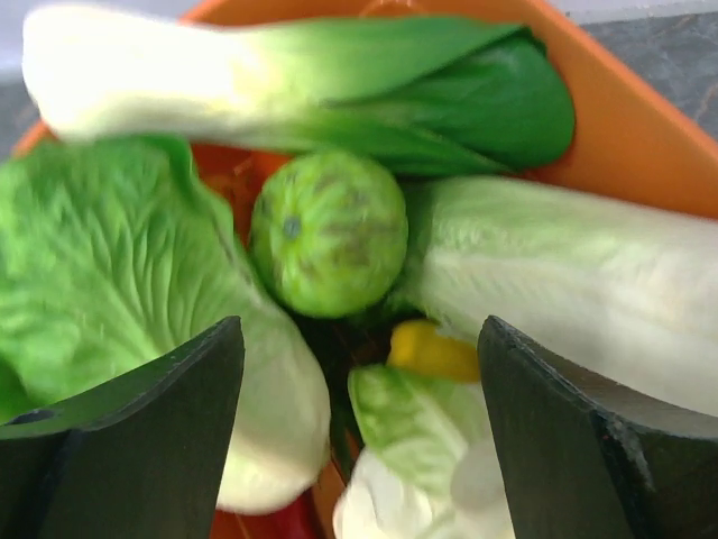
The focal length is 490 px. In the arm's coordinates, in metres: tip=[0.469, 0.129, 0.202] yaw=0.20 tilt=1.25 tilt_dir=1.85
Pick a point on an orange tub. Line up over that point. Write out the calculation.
Orange tub: at (643, 157)
Spot straight below the gripper: (398, 366)
Offset right in the image ≈ 0.106 m
Offset up in the image ≈ 0.074 m
Image right, in the arm's axes = (cos(yaw), sin(yaw)) = (cos(0.20), sin(0.20)) = (0.980, 0.199)
Image up, in the arm's axes = (-sin(yaw), cos(yaw)) = (-0.199, 0.980)
Move = offset right * image right + offset up * image up = 0.106 * (0.980, 0.199) + 0.074 * (-0.199, 0.980) = (0.089, 0.094) m
Goal = tip + move = (0.469, 0.129) + (0.089, 0.094) = (0.558, 0.223) m
Distance to move = sqrt(0.089^2 + 0.094^2) = 0.129 m
Lined up to begin with (within 0.02 m)? 0.129 >= 0.02, so no
